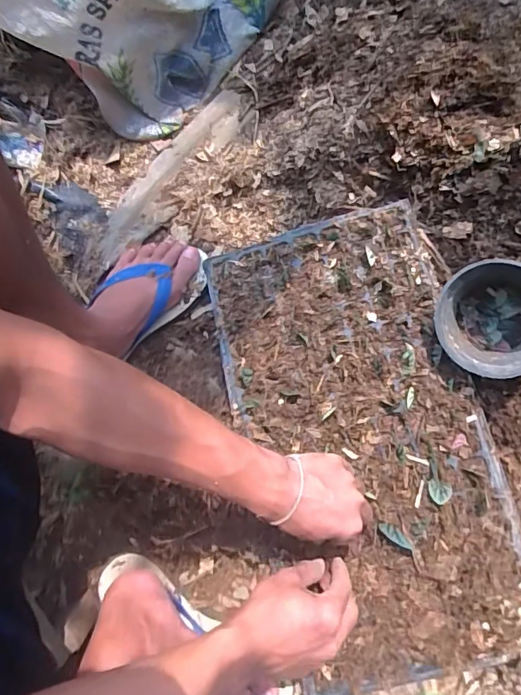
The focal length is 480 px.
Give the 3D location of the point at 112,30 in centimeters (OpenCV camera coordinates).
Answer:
(-18.3, -40.2, 57.2)

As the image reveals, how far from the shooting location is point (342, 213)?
597mm

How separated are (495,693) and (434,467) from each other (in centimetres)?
26.3

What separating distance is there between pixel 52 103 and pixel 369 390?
64.7 centimetres

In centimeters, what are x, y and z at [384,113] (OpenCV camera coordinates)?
(14.9, -27.9, 52.7)

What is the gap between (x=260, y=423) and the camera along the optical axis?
0.587m

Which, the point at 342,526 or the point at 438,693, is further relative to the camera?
the point at 438,693

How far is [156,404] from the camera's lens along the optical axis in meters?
0.402

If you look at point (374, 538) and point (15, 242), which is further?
point (374, 538)

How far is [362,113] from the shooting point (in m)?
0.547

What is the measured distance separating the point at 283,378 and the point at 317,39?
476 mm

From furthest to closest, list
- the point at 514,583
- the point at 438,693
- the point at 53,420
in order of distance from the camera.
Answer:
the point at 438,693
the point at 514,583
the point at 53,420

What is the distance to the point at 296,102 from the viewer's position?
0.625 m

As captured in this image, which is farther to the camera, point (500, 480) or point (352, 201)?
point (352, 201)

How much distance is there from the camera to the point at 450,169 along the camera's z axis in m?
0.530

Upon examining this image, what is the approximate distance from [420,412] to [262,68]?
0.558 metres

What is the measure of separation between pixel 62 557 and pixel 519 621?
0.546 metres

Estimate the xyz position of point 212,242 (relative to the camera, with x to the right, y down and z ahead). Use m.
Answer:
(-0.066, -0.156, 0.677)

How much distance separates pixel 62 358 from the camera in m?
0.366

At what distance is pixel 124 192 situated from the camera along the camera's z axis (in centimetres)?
69.4

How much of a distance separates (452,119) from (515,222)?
14.1 cm

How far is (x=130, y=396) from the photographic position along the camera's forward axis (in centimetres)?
38.7

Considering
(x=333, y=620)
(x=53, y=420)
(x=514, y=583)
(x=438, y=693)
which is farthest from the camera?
(x=438, y=693)
